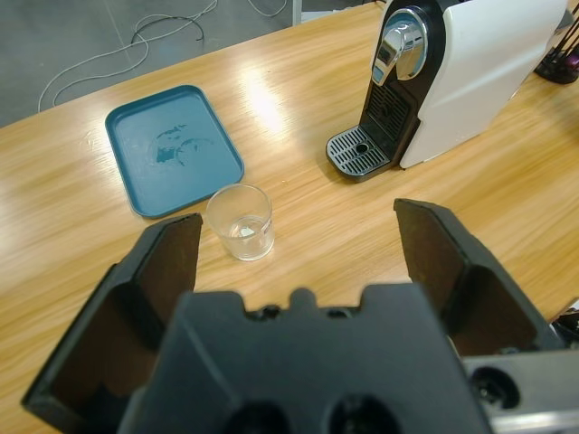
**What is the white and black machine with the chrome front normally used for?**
Making coffee

**Out of point (229, 110) and point (459, 216), which is closer in? Tell me briefly.**
Point (459, 216) is closest.

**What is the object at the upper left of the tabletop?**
It is a teal tray with rounded corners.

**Depth ordering question: the teal tray at (171, 147) in front of point (494, 48) relative to the camera?**
No.

**Point (31, 356) is how far from the camera? Measure in metres. Tell me briefly.**
0.311 m from the camera.

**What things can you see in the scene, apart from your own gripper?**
Tray, clear glass, coffee machine, wooden table, cables

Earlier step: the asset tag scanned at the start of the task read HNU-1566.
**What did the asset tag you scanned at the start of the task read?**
The asset tag read HNU-1566.

